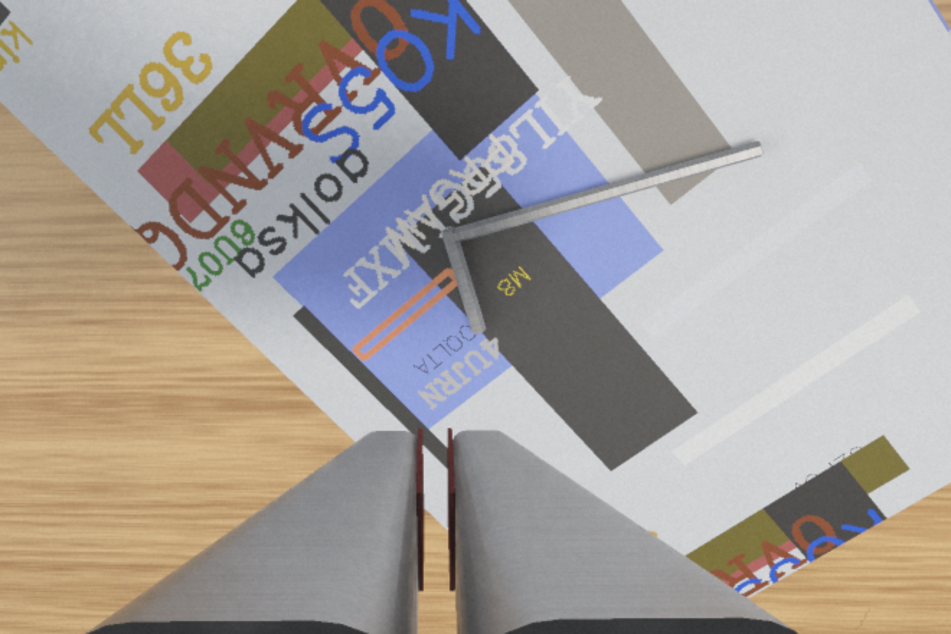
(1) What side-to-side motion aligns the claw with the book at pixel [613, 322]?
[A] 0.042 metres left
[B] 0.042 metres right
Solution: [B] 0.042 metres right
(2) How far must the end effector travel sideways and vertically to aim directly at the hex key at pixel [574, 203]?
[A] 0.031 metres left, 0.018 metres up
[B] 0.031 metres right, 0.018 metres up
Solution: [B] 0.031 metres right, 0.018 metres up
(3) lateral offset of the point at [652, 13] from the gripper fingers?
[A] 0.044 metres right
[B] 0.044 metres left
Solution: [A] 0.044 metres right
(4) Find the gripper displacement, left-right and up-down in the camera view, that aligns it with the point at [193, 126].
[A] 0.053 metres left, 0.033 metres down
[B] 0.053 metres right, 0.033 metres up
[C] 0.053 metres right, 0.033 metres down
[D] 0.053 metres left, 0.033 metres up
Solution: [D] 0.053 metres left, 0.033 metres up
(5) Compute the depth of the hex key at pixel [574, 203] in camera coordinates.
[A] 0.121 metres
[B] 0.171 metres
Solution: [B] 0.171 metres
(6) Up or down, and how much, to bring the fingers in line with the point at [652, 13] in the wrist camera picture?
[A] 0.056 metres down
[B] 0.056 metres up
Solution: [B] 0.056 metres up
